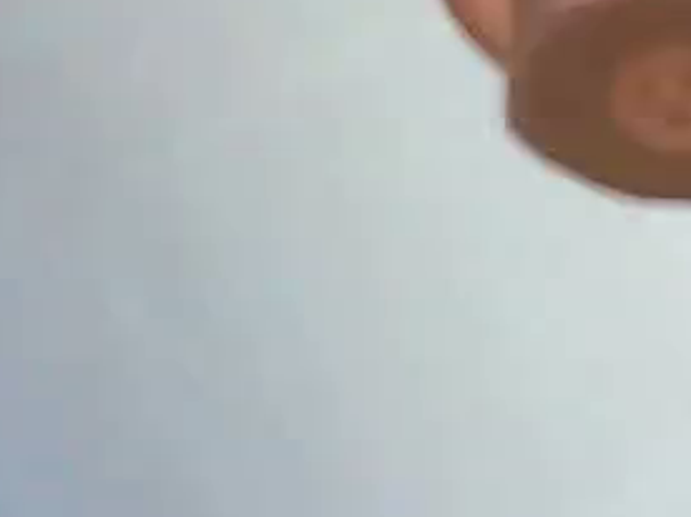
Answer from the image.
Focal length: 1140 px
Question: What is the true 3D distance from pixel <302, 412> to pixel <463, 350>? Roughly is fine.
Answer: The distance is about 4 cm.

Question: Depth estimate for pixel <533, 465>, please. Roughly is fine.
Answer: Approximately 24 cm.

Question: what depth is pixel <302, 412> at
Roughly is fine.
Answer: Looks like 24 cm.

Question: Between pixel <533, 465> and pixel <473, 350>, how far is it? Roughly is fine.
Answer: Somewhere around 3 cm.

Question: what depth is pixel <38, 71> at
Roughly is fine.
Answer: 23 cm, roughly.

Question: Please report the distance between the lens and pixel <31, 26>. Roughly is fine.
Answer: Approximately 23 cm.

Question: distance pixel <31, 26> and pixel <662, 447>
Roughly is fine.
Answer: Looks like 16 cm.

Question: What distance separates pixel <473, 350> from the camera? Roughly is fine.
Answer: Roughly 24 cm.

